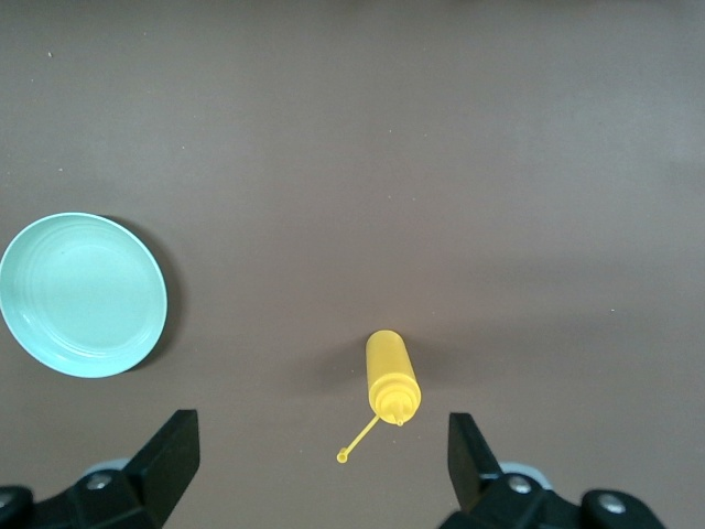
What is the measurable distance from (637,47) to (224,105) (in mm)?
461

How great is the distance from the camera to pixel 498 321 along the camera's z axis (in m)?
0.52

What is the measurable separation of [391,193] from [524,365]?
26.8cm

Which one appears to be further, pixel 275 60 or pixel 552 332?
pixel 552 332

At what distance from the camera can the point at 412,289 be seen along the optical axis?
0.51 meters

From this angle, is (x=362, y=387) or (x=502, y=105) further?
(x=362, y=387)

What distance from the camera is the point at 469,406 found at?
1.762 feet

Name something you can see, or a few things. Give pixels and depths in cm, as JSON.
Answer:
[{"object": "mint-green plate", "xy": [83, 293], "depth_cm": 51.2}, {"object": "yellow mustard bottle", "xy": [391, 378], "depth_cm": 39.5}]

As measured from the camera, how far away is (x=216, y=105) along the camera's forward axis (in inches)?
18.84

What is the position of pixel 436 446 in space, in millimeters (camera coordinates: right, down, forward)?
(105, 233, 548)

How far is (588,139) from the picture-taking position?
1.574 feet

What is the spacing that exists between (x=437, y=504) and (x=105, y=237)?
53.8 centimetres

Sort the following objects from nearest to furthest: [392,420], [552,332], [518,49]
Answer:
[392,420] → [518,49] → [552,332]

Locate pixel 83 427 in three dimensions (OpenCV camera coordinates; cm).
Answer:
(-35.4, 20.9, 54.9)

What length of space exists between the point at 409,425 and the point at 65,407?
44.4 centimetres

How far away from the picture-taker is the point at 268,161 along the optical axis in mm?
488

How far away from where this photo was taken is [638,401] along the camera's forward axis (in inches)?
21.00

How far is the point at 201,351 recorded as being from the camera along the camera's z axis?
20.85 inches
